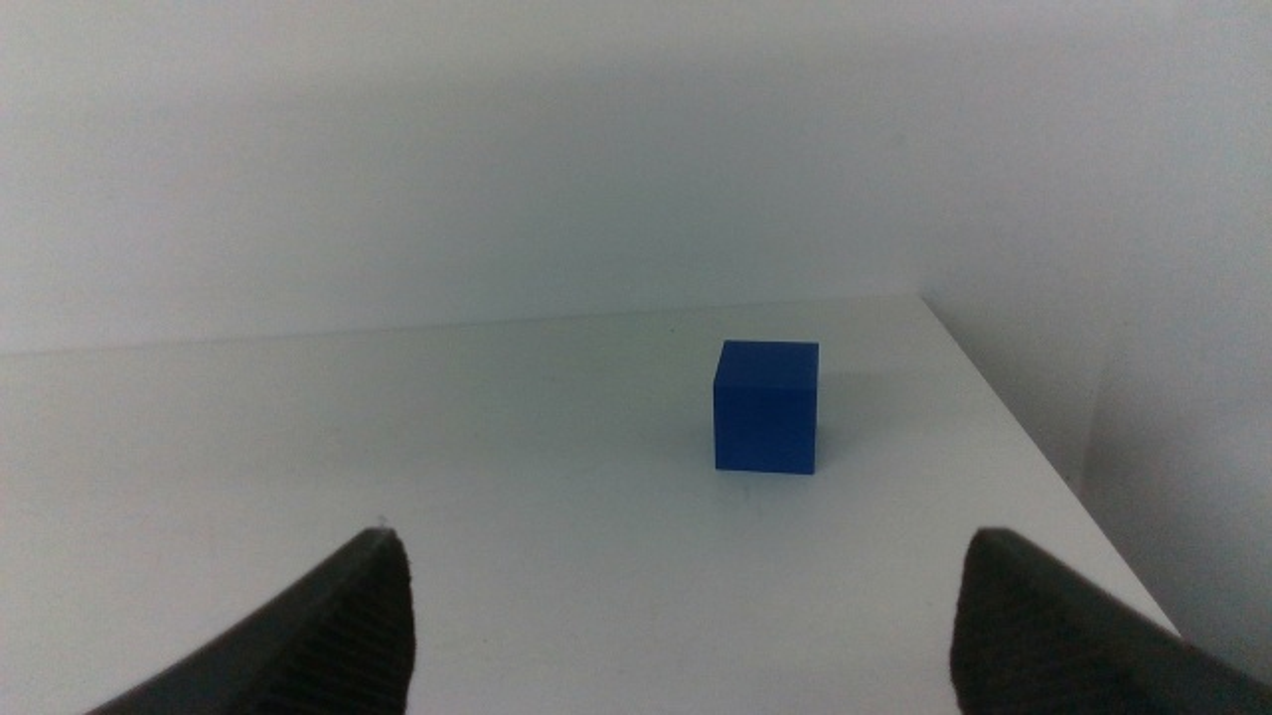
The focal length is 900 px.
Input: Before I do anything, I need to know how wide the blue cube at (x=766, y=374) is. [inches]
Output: Roughly 1.9 inches.
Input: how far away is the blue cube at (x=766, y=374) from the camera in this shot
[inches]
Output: Approximately 17.6 inches.
